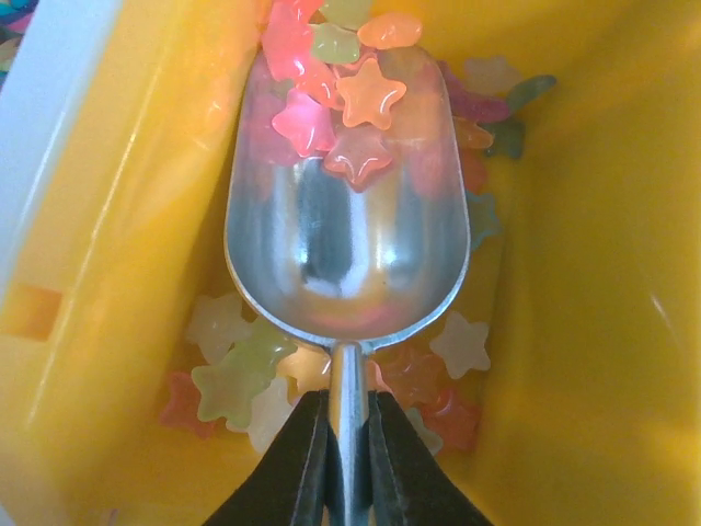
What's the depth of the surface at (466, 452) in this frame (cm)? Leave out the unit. 13.7
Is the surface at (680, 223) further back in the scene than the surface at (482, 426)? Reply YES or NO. NO
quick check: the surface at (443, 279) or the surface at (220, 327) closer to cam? surface at (443, 279)
